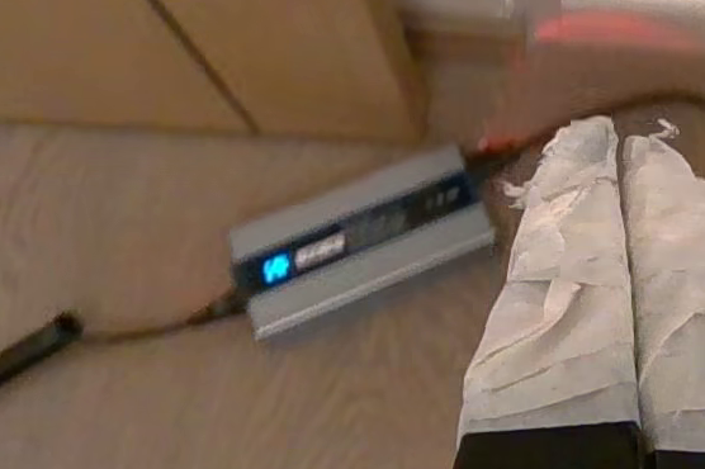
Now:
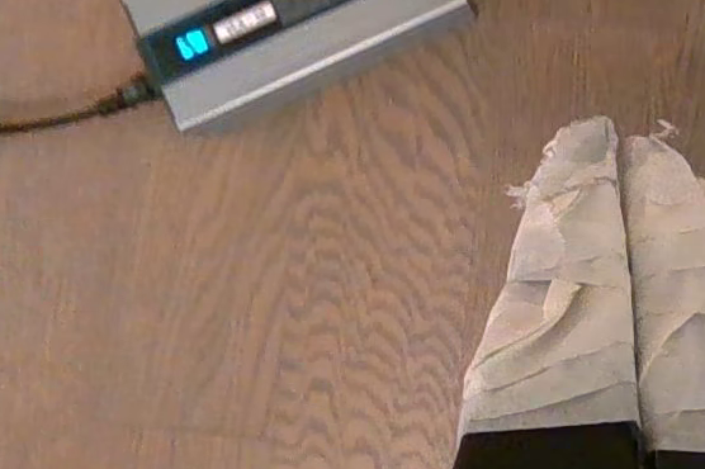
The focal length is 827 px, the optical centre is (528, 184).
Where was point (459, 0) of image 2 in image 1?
[488, 234]
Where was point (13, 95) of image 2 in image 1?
[120, 314]
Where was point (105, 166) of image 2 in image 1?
[185, 375]
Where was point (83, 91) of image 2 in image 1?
[178, 309]
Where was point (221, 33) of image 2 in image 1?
[300, 258]
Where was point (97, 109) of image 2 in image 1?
[188, 321]
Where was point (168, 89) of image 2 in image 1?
[251, 301]
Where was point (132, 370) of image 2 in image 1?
out of view
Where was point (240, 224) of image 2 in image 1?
[293, 426]
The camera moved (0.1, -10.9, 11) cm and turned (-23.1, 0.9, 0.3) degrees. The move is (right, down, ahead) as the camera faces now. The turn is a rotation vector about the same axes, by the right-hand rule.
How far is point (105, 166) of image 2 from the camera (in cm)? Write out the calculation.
Same point in image 1: (185, 375)
Lens distortion: small
Corrected for the turn = (185, 375) rotated by (23.1, -0.9, -0.3) degrees = (173, 39)
Parallax in y = 39 - 166 = -127 px
Pixels from centre = 39 - 184 = -145 px
Depth = (focal length * move down - pixels from centre * move ahead) / parallax = (827 * (-10.9) - (-145) * 11) / (-127) = (-9014.3 - (-1595)) / (-127) = -7419.3 / (-127) = 58.4 cm
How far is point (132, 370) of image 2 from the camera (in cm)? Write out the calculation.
Same point in image 1: out of view, so can't triangulate
Depth: about 59.5 cm
